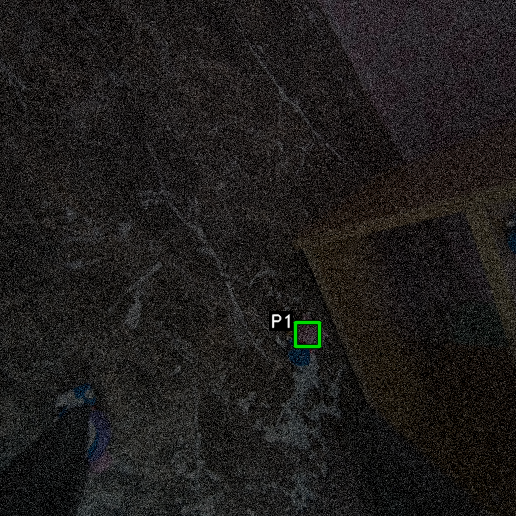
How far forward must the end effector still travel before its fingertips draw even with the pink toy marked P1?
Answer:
Approximately 173mm
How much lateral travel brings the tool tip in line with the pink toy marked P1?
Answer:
Right by 90mm
